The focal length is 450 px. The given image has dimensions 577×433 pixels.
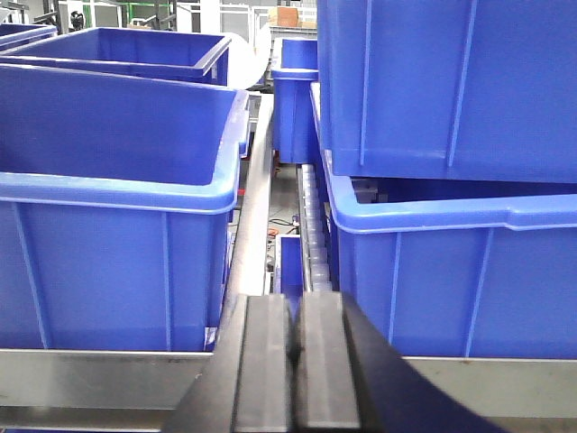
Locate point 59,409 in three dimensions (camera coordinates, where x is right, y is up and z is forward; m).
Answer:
(-0.196, -0.179, 0.389)

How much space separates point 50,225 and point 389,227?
0.24 meters

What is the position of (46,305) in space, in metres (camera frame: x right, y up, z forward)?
(-0.191, -0.082, 0.358)

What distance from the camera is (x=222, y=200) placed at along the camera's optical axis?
32.1 centimetres

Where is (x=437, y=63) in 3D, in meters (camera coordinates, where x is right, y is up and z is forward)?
(0.113, 0.103, 0.336)

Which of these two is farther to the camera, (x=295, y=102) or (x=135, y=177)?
(x=295, y=102)

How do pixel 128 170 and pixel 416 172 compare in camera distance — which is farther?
pixel 128 170

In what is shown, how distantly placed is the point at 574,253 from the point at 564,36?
16.1 centimetres

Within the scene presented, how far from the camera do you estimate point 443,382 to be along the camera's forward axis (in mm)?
388

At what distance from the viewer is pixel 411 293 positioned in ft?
1.20

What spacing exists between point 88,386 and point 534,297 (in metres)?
0.38

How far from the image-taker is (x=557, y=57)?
331mm

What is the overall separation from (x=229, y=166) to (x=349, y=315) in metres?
0.26

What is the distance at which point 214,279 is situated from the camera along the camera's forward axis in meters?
0.36

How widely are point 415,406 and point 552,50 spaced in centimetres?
34.2

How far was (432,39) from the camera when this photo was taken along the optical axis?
12.90 inches

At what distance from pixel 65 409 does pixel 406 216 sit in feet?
1.09

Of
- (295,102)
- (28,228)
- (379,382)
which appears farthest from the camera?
(295,102)

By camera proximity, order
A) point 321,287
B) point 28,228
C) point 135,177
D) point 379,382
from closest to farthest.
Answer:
point 379,382
point 28,228
point 321,287
point 135,177

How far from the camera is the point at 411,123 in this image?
1.186 ft

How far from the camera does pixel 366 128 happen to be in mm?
365

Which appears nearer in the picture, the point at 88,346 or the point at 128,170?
the point at 88,346

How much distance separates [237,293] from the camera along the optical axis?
16.33 inches
